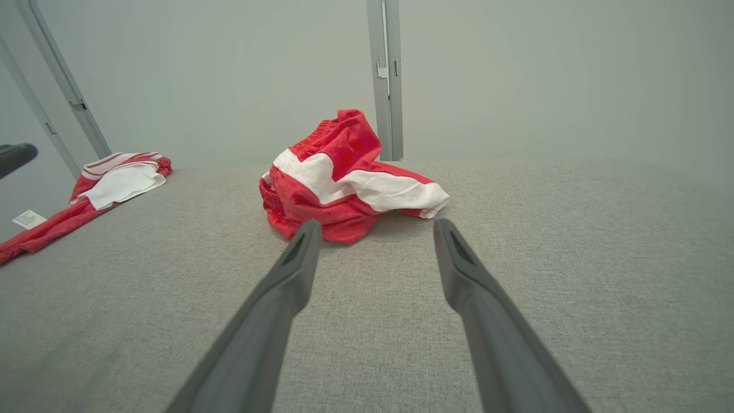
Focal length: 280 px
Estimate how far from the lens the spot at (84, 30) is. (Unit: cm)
79.6 centimetres or so.
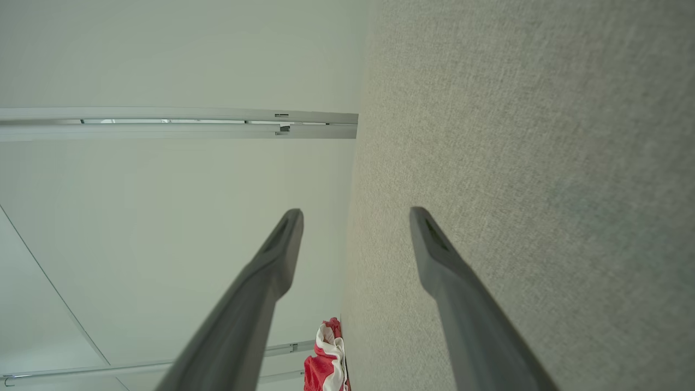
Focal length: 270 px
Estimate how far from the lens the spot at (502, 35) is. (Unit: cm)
13.5 centimetres or so.
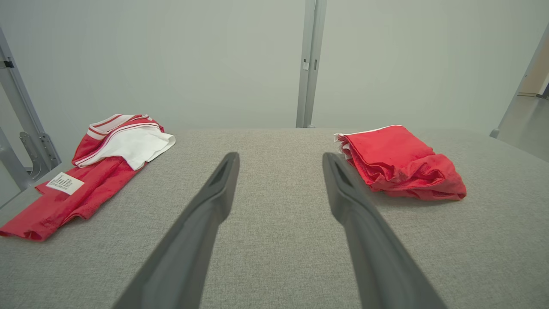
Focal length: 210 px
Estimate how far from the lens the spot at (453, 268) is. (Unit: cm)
22.2 centimetres or so.
